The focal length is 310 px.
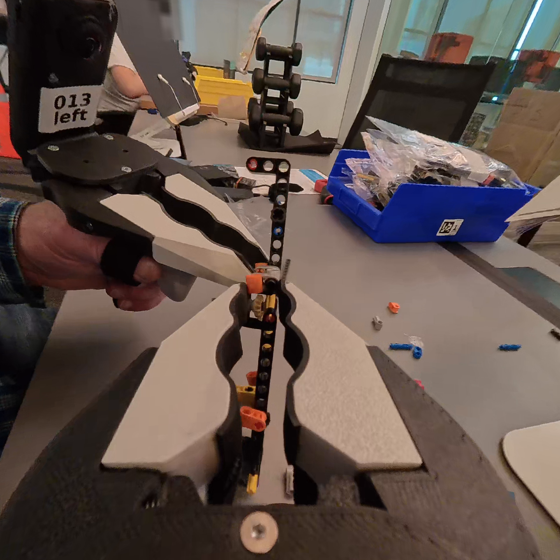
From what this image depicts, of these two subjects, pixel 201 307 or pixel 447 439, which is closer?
pixel 447 439

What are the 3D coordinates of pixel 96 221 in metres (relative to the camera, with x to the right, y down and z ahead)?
(-0.099, -0.030, 0.166)

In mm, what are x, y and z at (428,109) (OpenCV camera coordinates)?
(563, -641, 1336)

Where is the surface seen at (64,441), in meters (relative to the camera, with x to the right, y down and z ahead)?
(-0.046, 0.035, 0.061)

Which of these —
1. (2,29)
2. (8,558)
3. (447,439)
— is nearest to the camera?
(8,558)

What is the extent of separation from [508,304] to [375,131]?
365mm

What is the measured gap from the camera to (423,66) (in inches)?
52.79

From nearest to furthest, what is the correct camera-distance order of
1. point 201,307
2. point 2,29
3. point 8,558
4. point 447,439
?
point 8,558 → point 447,439 → point 201,307 → point 2,29

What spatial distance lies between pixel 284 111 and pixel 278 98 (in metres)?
0.092

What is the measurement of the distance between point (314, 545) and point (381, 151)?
0.632 meters

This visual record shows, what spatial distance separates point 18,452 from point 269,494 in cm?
16.9

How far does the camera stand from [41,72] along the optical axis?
0.545ft

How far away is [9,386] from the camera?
0.234m

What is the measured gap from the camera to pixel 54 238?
20.3 cm

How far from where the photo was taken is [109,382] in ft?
0.793

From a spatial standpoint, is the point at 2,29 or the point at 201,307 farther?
the point at 2,29

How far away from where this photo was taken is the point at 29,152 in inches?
7.41

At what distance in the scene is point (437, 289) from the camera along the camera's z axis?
451mm

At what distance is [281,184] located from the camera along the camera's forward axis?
168mm

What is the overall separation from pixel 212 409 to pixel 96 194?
16.2cm

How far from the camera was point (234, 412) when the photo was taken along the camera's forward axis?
7.0 cm
